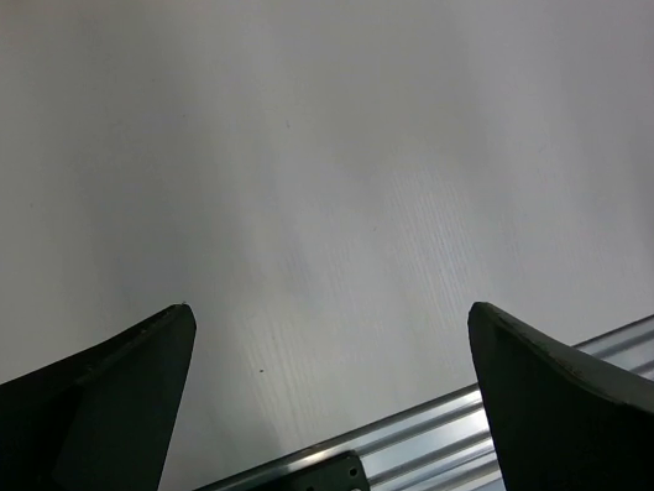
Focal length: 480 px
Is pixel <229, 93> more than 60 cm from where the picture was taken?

no

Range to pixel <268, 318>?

41.4 cm

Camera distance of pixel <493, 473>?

44.9 cm

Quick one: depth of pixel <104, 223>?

38.8 cm

